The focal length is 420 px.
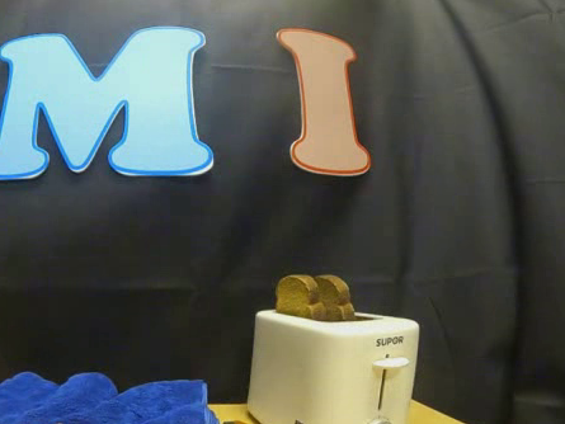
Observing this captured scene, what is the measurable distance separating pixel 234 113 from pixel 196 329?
1.232 ft

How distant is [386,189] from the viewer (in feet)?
2.276

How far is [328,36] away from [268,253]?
51.2 cm

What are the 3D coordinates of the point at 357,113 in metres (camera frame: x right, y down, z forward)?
(0.147, -0.200, 0.715)

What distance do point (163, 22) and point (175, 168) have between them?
12.89 inches

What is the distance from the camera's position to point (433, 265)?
2.198ft

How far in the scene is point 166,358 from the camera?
1.674 ft

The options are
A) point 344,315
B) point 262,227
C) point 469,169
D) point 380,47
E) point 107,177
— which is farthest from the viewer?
point 380,47

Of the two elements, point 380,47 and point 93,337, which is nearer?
point 93,337

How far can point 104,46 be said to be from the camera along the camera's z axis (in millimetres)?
577

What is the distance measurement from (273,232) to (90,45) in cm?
45.9

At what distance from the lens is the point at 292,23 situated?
732 millimetres

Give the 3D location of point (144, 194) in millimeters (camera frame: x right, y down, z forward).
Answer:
(-192, -29, 541)

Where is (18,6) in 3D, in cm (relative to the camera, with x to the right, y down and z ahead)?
(-43.3, -46.2, 54.4)

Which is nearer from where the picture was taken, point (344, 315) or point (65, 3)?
point (344, 315)

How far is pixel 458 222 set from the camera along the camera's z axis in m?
0.678

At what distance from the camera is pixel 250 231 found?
0.587 meters

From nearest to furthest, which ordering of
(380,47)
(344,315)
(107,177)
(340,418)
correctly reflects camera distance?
(340,418) → (344,315) → (107,177) → (380,47)

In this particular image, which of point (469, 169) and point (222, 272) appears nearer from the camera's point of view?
point (222, 272)

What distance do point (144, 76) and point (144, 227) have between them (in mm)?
276

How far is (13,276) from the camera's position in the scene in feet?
1.492

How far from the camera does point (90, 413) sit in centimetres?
32.7

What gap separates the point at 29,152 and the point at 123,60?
0.761 ft
